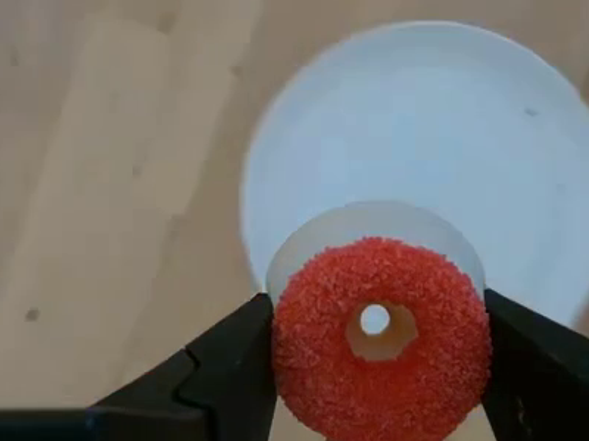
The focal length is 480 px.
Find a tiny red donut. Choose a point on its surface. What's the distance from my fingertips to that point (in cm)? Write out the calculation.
Where the fingertips would meet: at (369, 301), depth ≈ 11.0 cm
Tiny red donut: at (385, 406), depth ≈ 8.7 cm
Ahead = object depth − fingertip depth = 8.7 − 11.0 = -2.3 cm
Right of the fingertips ≈ 0.1 cm
Down from the fingertips ≈ 1.5 cm
Distance = √(ahead² + right² + down²) = √((-2.3)² + 0.1² + 1.5²) = 2.7 cm
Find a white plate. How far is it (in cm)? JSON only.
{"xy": [430, 119], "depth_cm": 27.5}
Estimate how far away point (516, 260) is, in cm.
28.0
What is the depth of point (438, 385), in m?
0.087
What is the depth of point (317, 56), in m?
0.275
